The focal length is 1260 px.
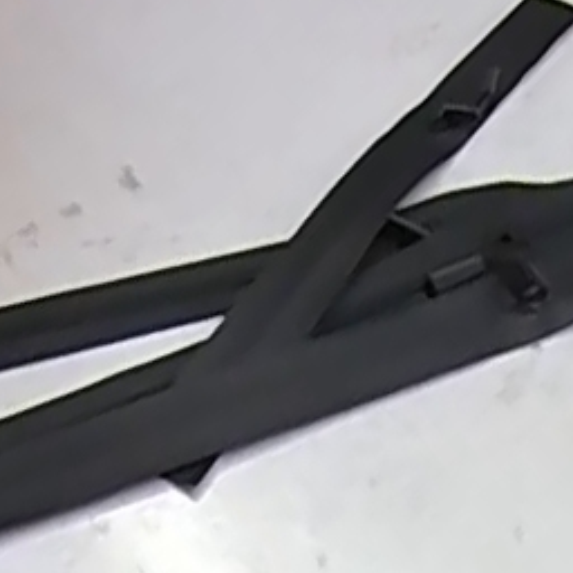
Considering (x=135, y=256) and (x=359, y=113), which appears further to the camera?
(x=359, y=113)

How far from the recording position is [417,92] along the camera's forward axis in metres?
0.580

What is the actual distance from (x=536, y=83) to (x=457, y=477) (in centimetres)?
22.8

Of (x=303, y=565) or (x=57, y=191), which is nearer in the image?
(x=303, y=565)

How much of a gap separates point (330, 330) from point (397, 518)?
77 millimetres

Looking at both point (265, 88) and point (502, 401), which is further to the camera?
point (265, 88)

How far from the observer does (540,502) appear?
1.415 feet

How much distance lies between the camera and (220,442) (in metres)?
0.436

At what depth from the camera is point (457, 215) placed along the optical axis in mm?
513

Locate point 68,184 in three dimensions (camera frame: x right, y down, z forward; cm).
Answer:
(-9.0, -4.2, 51.8)

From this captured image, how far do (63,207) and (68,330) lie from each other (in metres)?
0.065

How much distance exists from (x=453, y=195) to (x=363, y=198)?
3.8 cm

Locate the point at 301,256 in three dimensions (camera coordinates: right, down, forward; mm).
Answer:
(6, -12, 496)

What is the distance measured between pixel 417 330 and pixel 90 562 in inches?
5.92

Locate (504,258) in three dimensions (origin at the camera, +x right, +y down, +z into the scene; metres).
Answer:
(0.085, -0.011, 0.493)

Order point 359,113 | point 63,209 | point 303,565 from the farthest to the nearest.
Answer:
point 359,113, point 63,209, point 303,565

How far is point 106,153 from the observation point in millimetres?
530

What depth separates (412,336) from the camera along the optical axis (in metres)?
0.473

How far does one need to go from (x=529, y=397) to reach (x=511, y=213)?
0.089m

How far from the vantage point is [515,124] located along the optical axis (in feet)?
1.859

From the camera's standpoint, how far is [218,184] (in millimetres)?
523

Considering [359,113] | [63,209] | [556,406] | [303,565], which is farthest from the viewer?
[359,113]

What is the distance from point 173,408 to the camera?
1.455 ft
